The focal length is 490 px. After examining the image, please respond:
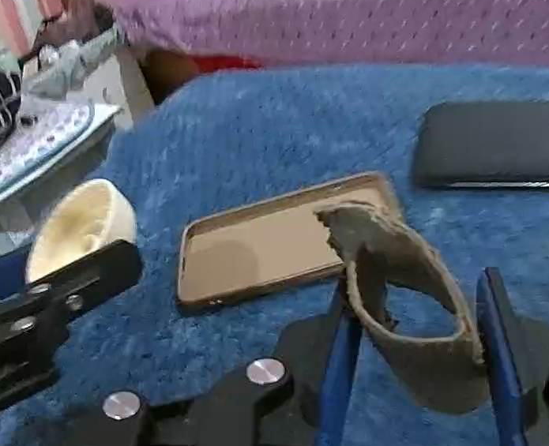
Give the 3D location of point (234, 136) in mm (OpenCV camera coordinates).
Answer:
(-37, -74, 426)

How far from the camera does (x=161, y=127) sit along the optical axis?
49.6 cm

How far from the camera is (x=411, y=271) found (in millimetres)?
113

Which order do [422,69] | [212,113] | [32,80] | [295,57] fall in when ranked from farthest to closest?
[32,80]
[295,57]
[212,113]
[422,69]

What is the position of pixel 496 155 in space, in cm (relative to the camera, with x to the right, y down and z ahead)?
(13.8, -4.1, 28.0)

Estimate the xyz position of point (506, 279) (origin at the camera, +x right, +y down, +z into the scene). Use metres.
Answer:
(0.115, 0.031, 0.226)

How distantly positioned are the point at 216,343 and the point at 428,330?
116 millimetres

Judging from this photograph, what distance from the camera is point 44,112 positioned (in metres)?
0.87

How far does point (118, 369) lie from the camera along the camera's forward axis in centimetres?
27.4

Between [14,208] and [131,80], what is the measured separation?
0.89 meters

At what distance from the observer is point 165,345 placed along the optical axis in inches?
10.87

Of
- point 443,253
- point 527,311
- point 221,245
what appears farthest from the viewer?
point 221,245

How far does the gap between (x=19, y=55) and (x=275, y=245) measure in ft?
5.29

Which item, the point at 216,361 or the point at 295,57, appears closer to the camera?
the point at 216,361

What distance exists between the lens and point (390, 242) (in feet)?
0.36

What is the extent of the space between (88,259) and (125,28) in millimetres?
1444

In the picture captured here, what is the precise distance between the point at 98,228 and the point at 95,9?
149.3cm

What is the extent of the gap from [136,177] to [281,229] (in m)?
0.18

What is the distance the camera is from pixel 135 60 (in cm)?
148.7

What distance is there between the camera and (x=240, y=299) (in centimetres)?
28.5

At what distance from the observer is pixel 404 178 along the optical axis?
1.031ft

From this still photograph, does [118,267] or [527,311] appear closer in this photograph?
[118,267]

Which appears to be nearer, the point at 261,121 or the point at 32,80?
the point at 261,121
